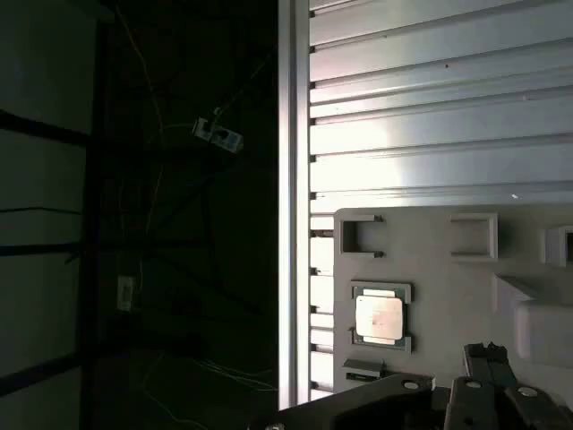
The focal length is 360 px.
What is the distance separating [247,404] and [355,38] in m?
1.226

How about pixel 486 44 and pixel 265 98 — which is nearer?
pixel 486 44

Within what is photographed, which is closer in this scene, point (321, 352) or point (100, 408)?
point (321, 352)

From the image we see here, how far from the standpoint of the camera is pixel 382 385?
0.340 feet

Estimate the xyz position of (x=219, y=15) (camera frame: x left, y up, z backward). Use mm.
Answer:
(255, 810, -1383)

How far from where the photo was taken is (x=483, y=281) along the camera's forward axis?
282mm

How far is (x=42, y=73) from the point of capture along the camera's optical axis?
141.6 cm

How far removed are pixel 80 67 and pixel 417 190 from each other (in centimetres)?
173.0

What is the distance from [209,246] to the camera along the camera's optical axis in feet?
4.349

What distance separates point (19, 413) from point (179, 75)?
1446 millimetres

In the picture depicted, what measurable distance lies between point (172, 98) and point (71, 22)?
583 millimetres

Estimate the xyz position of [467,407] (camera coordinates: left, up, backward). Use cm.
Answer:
(-4.6, -4.6, -8.8)

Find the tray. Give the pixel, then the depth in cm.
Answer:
(430, 270), 29.3 cm

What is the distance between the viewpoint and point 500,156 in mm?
286

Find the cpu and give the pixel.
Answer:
[378,317]

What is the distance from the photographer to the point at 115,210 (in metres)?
1.478

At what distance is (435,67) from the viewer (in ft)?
1.003

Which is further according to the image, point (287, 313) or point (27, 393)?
point (27, 393)

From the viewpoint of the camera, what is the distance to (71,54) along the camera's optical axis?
1.507 metres
